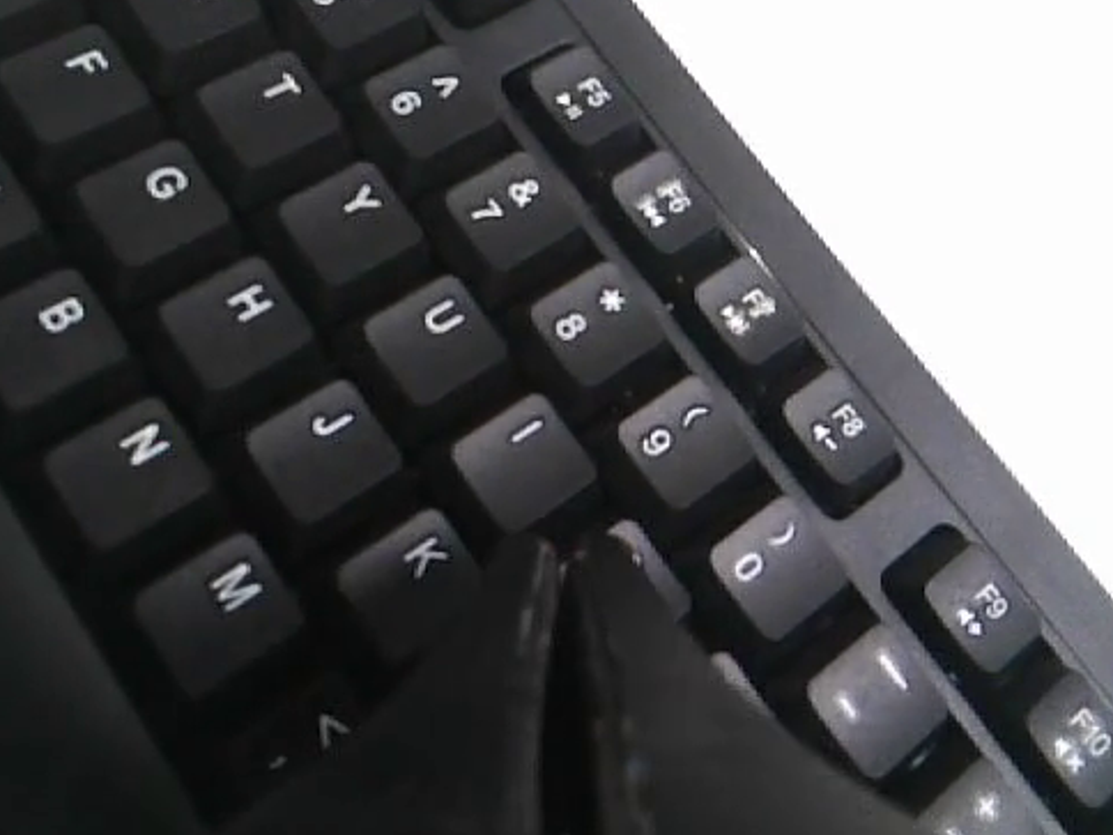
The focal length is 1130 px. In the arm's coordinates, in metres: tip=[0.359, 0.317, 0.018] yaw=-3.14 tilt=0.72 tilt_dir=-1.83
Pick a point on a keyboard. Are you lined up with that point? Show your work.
Keyboard: at (293, 244)
Spot straight below the gripper: (534, 683)
Gap right in the picture ≈ -0.032 m
Gap up in the picture ≈ 0.052 m
Picture right, in the arm's axes = (cos(yaw), sin(yaw)) = (cos(-3.14), sin(-3.14)) = (-1.000, -0.002)
Picture up, in the arm's axes = (-sin(yaw), cos(yaw)) = (0.002, -1.000)
Move = gap right × picture right + gap up × picture up = -0.032 × (-1.000, -0.002) + 0.052 × (0.002, -1.000) = (0.032, -0.052) m
New position = tip + move = (0.359, 0.317) + (0.032, -0.052) = (0.391, 0.265) m
Length of the move = √(0.032² + (-0.052)²) = 0.061 m
Lined up (within 0.02 m)? 0.061 ≥ 0.02, so no
